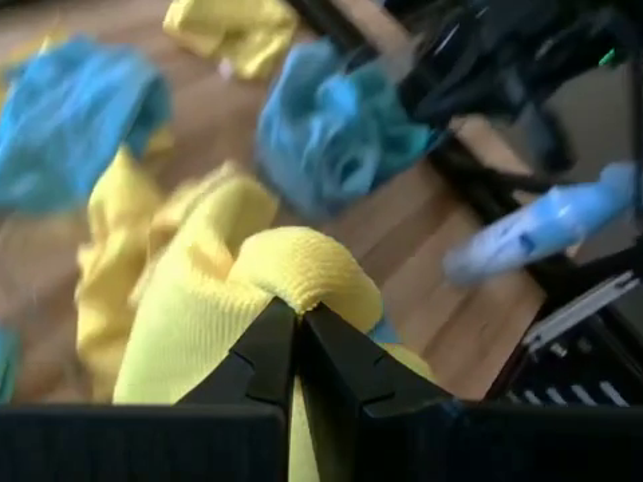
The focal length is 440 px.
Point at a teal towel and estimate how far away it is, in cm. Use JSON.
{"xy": [87, 101], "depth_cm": 44.4}
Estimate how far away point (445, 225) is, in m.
0.626
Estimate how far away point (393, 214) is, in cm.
59.9
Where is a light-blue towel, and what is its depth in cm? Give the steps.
Pixel: (340, 139)
Opposite edges: (283, 70), (375, 189)
Size in pixels = √((375 − 283)² + (189 − 70)²) = 150 px
Actual size ≈ 17.0 cm
Depth = focal length × actual size / size in pixels = 440 × 17.0 / 150 = 49.9 cm
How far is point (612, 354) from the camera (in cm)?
62.4
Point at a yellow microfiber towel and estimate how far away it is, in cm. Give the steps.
Pixel: (236, 32)
Opposite edges: (177, 39), (291, 39)
Size in pixels = 291 − 177 = 114 px
Actual size ≈ 16.3 cm
Depth = focal length × actual size / size in pixels = 440 × 16.3 / 114 = 62.9 cm
